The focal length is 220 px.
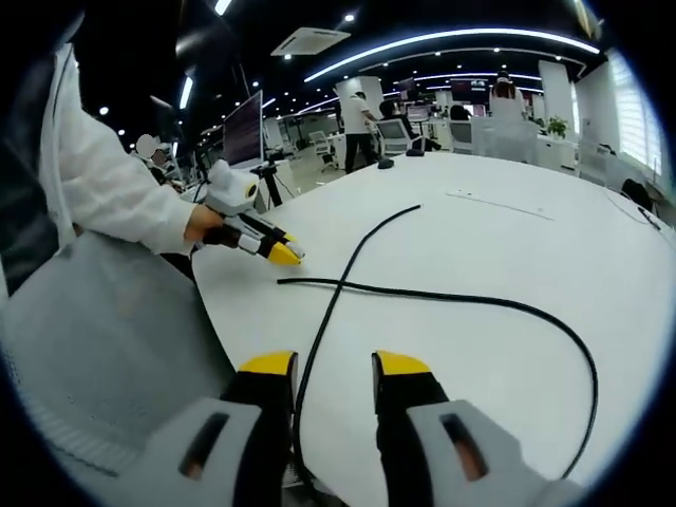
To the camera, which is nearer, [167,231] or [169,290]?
[167,231]

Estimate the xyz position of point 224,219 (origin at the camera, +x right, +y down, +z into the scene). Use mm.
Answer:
(-171, -55, 303)

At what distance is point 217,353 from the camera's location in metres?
0.270

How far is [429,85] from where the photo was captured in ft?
14.449

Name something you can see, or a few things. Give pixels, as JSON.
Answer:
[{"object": "cable", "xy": [340, 285]}]

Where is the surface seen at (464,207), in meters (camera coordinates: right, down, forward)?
(0.277, -0.105, 0.425)

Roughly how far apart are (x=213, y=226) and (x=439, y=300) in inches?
13.17

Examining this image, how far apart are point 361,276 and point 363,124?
3544 mm

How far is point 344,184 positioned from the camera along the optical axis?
751 millimetres

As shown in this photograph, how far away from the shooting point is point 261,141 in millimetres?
575

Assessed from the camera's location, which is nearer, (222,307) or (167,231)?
(167,231)

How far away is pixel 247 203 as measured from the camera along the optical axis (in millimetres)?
334

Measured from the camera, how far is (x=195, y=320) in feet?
1.040

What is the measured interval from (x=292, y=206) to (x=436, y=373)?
61.0 centimetres

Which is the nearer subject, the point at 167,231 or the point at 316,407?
the point at 316,407

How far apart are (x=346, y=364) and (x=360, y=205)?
42.0 centimetres

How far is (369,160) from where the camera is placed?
350.5 cm

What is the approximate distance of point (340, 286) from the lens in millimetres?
301
